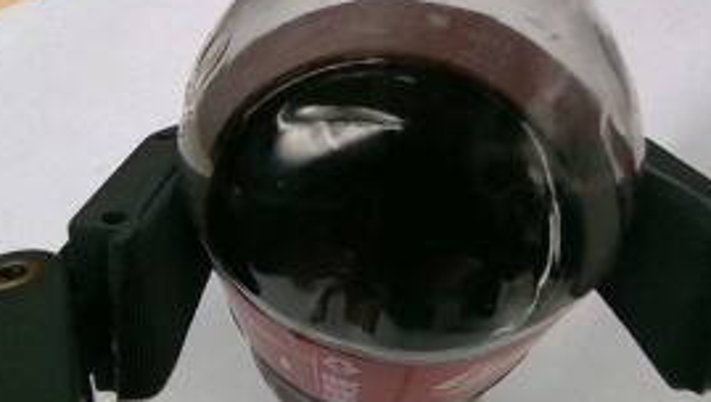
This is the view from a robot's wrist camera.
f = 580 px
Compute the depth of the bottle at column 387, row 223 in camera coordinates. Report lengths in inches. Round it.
Somewhere near 3 in.
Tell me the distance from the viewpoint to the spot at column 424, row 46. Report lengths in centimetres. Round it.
Maybe 7 cm.
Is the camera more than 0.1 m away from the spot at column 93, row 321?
no
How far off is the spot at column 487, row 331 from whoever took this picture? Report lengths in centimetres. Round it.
I'd say 8 cm.
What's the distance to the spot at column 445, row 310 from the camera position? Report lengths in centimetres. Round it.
7 cm or so.
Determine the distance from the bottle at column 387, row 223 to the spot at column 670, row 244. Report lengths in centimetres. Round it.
Roughly 5 cm.
